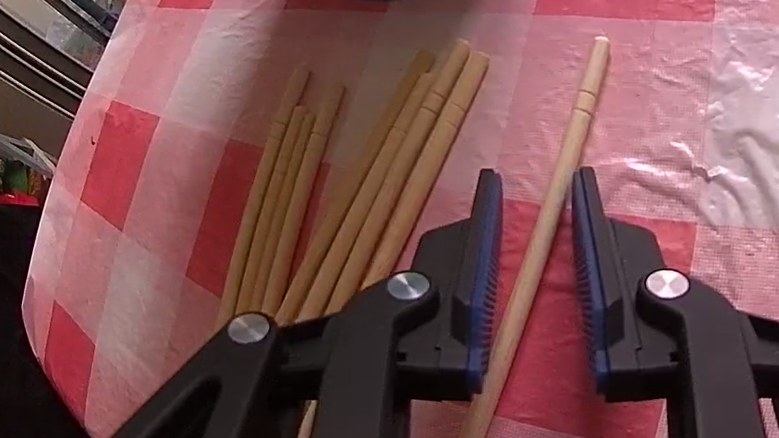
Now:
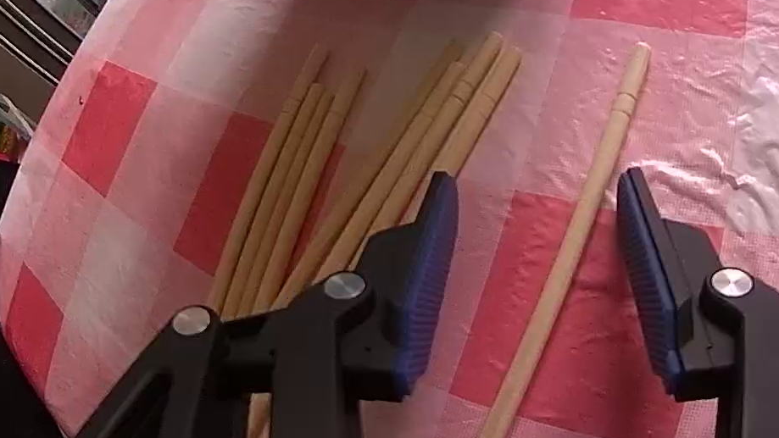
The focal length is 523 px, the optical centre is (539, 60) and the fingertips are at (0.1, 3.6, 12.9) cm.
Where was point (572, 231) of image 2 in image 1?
[537, 233]
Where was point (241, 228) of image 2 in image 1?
[241, 251]
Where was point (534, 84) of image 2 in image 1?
[501, 88]
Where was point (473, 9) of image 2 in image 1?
[441, 17]
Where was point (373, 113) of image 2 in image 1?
[352, 130]
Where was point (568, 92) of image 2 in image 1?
[534, 94]
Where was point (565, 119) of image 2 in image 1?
[532, 121]
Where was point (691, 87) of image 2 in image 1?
[658, 78]
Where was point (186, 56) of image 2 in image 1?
[182, 88]
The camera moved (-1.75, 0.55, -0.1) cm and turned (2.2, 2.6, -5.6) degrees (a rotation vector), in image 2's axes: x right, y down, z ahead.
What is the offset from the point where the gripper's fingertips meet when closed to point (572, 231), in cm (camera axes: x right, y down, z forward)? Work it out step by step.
In image 1: (537, 233)
Lens distortion: small
Without the rotation = (537, 233) rotated by (-2.2, -2.6, 5.6) degrees = (495, 254)
Shift in x = 495 - 572 = -77 px
Pixels from centre = 495 - 539 = -44 px
Depth = (focal length · move right - pixels from centre · move ahead) / shift = (523 · (-1.75) - (-44) · (-0.1)) / (-77) = (-915.25 - 4.4) / (-77) = -919.65 / (-77) = 11.9 cm
Right of the camera ≈ 0.8 cm
Down from the camera ≈ 4.1 cm
From the fingertips = (right, down, depth) - fingertips = (0.8, 4.1, 11.9) - (0.1, 3.6, 12.9) = (0.7, 0.5, -1.0) cm
Between the fingers? yes
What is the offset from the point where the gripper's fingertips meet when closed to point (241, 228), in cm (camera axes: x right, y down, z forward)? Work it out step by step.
In image 1: (241, 251)
Lens distortion: too large to triangulate
Depth by eye ≈ 13.8 cm
Right of the camera ≈ -9.3 cm
Down from the camera ≈ 5.3 cm
From the fingertips = (right, down, depth) - fingertips = (-9.3, 5.3, 13.8) - (0.1, 3.6, 12.9) = (-9.4, 1.7, 0.9) cm
Between the fingers? no
